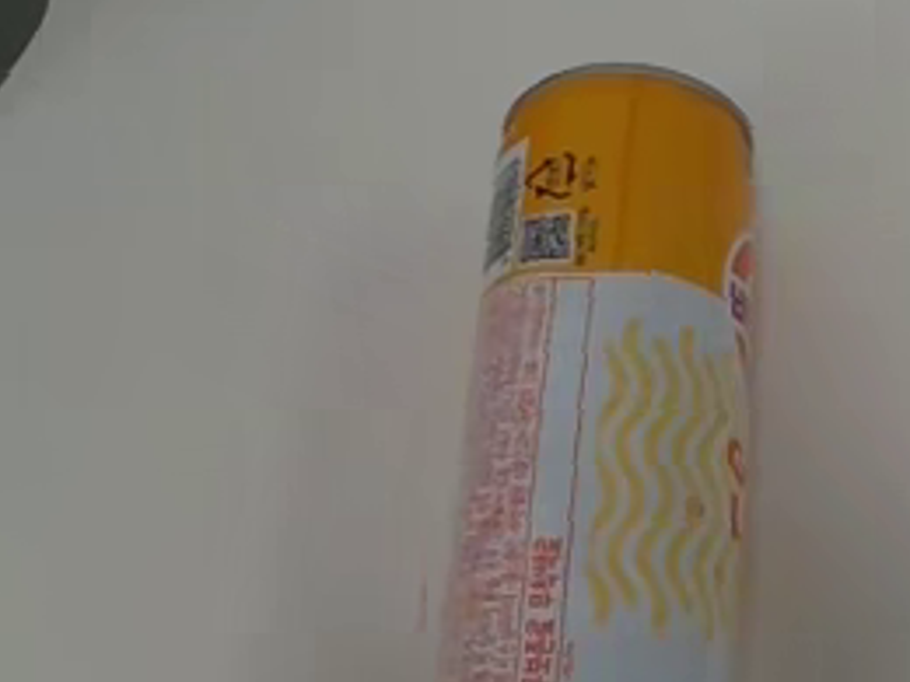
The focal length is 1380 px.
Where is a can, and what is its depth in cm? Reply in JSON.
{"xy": [607, 445], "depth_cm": 22.9}
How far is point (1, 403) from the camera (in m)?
0.33
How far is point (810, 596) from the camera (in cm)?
26.1
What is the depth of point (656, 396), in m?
0.23
